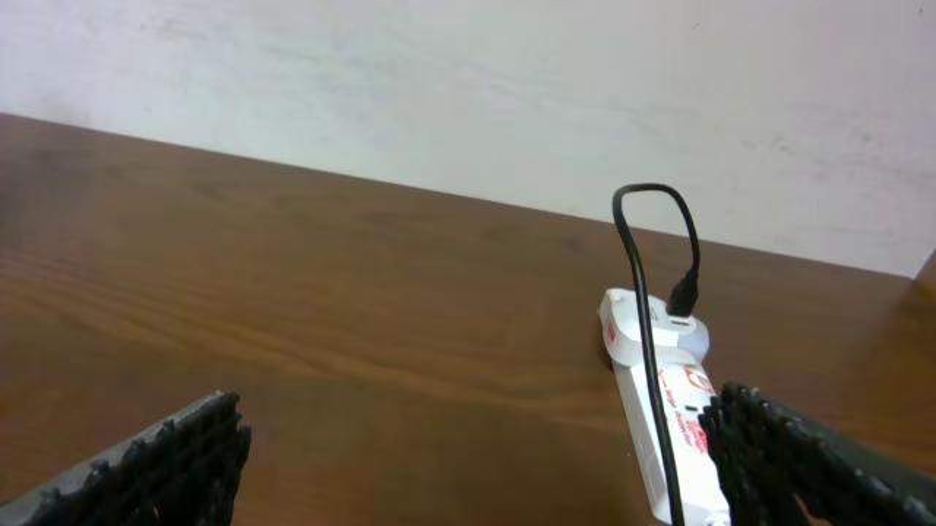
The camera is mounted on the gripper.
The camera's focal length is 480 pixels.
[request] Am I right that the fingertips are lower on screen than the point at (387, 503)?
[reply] no
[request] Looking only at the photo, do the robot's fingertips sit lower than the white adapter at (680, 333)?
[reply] yes
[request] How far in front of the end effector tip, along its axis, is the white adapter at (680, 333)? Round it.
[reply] 21 cm
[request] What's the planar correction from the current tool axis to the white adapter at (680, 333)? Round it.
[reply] right: 15 cm; down: 11 cm
